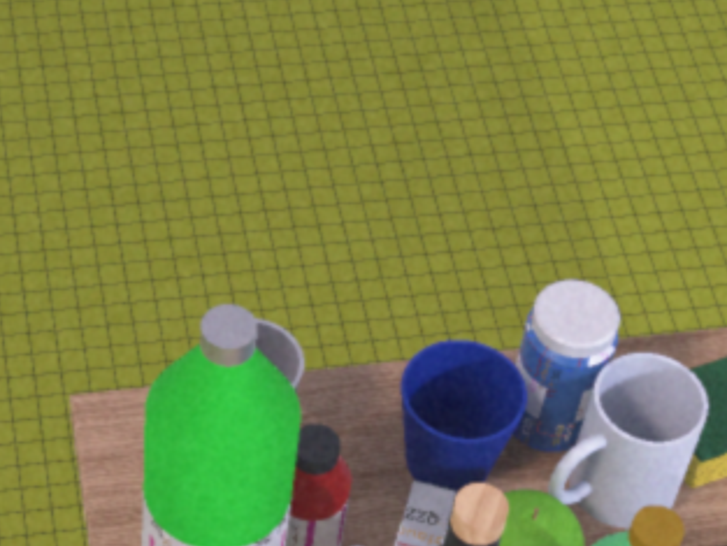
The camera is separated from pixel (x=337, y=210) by 258 cm.
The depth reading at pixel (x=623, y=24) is 283 cm.
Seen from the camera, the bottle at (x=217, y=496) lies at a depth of 118 cm.
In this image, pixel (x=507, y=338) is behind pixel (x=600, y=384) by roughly 107 cm.
